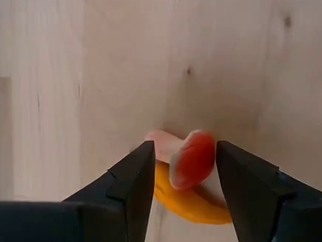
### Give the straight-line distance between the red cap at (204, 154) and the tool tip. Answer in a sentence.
Right now, the red cap at (204, 154) is 0.7 centimetres from the gripper tips.

